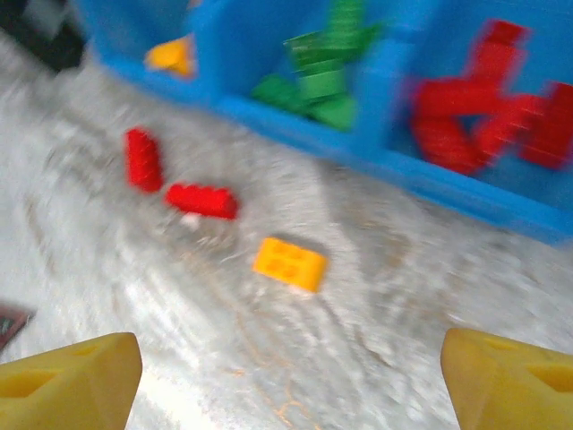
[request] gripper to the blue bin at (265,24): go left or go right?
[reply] Left
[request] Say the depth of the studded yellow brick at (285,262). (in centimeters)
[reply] 29.7 cm
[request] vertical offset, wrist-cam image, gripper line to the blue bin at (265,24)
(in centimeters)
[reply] Up 9.6 cm
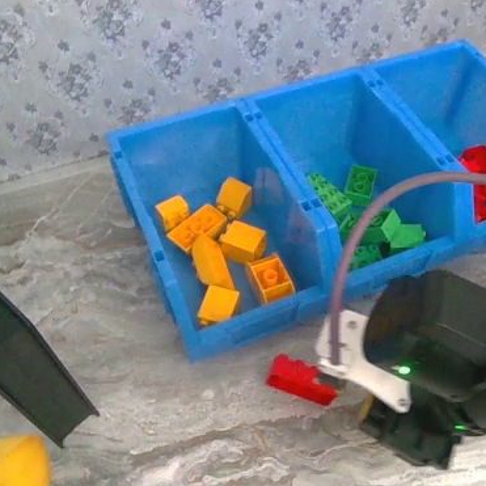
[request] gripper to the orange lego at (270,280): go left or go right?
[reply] Left
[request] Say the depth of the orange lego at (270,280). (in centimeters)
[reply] 51.8 cm
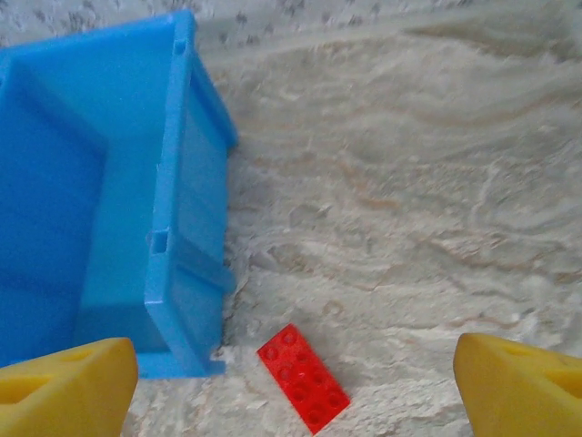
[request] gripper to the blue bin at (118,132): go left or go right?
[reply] Left
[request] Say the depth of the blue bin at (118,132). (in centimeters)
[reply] 34.9 cm
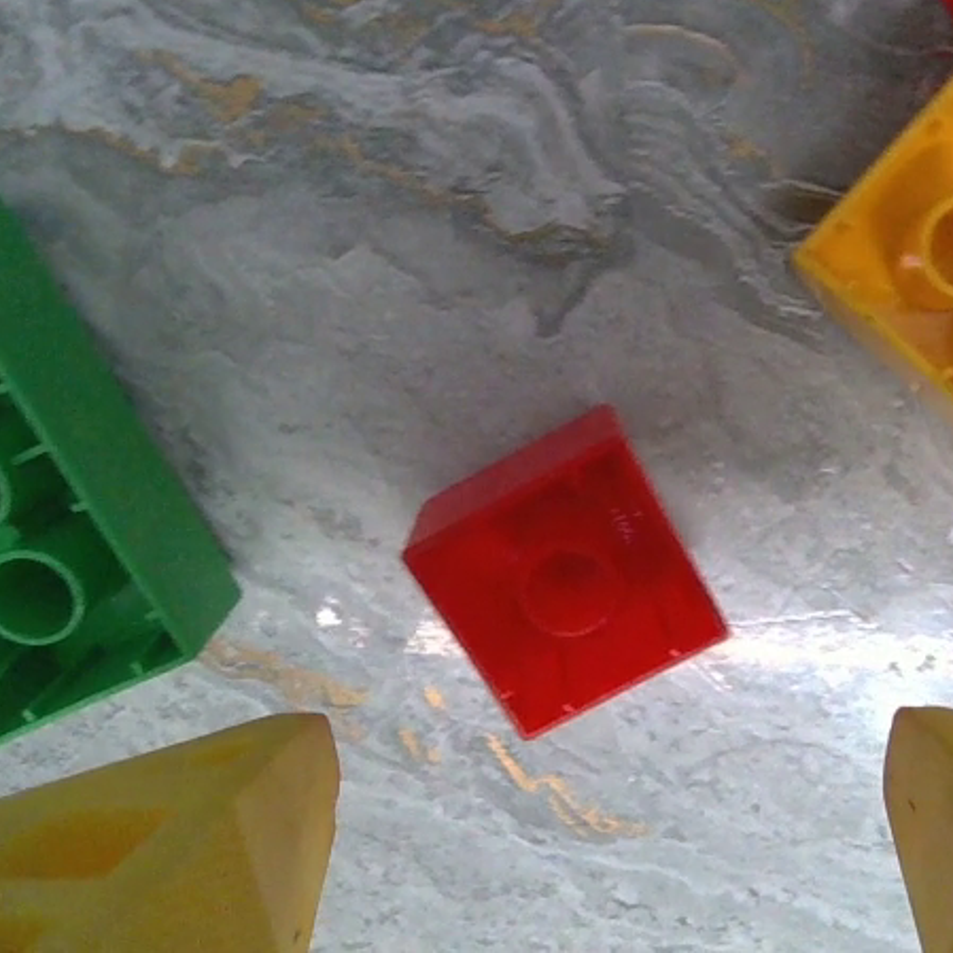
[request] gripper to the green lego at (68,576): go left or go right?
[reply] Left
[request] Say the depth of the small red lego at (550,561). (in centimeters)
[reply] 10.6 cm
